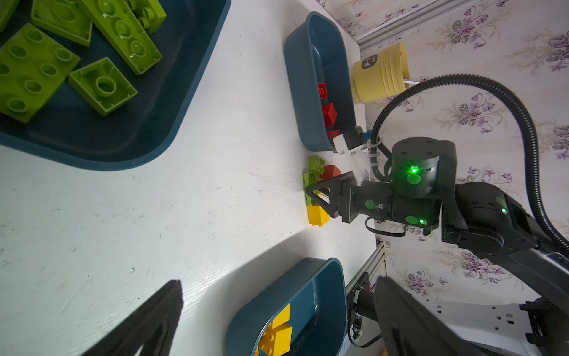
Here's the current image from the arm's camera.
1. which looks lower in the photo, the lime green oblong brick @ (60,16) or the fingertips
the fingertips
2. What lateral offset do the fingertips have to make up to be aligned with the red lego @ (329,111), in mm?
114 mm right
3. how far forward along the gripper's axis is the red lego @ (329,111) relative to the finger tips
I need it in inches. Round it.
16 in
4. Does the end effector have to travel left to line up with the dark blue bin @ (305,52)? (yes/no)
no
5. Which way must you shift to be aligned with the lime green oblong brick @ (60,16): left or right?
left
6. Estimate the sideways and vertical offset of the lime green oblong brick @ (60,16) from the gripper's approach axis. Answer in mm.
173 mm left, 122 mm up
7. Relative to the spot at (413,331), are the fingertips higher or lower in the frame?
higher
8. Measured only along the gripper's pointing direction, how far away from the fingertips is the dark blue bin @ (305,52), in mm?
333 mm
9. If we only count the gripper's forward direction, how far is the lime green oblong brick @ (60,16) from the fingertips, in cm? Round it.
14 cm
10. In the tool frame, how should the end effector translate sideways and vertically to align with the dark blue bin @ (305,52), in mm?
48 mm right, 110 mm up
